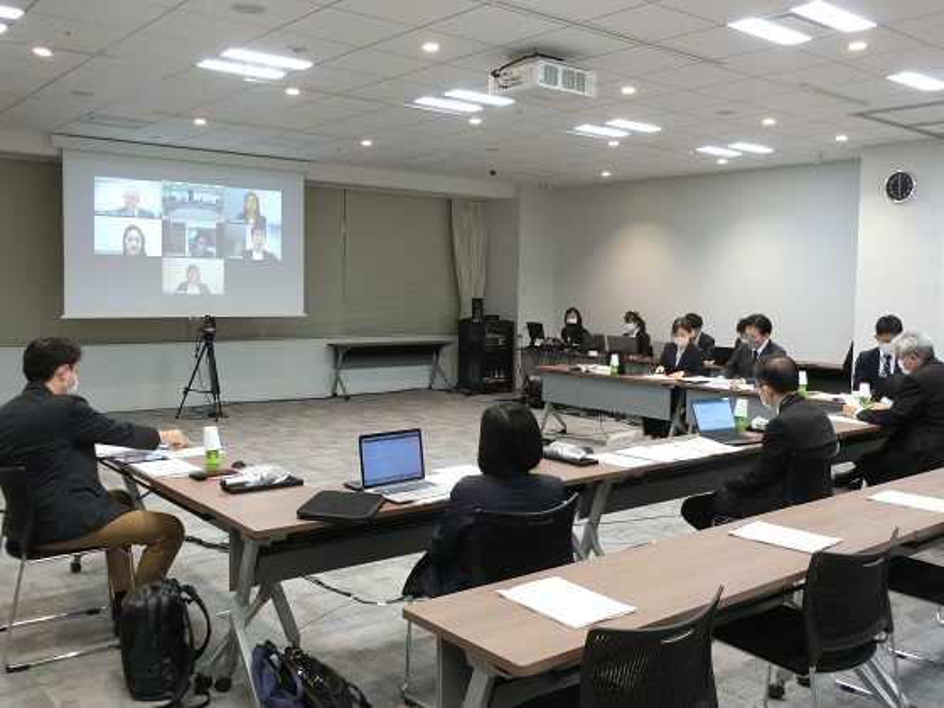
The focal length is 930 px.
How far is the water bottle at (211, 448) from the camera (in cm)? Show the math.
Endpoints: (210, 425), (213, 470)
Actual size ≈ 19.8 cm
Size in the image = √((213 − 210)² + (470 − 425)²) = 45 px
Depth = focal length × actual size ÷ size in the image = 930 × 19.8 ÷ 45 = 409.2 cm
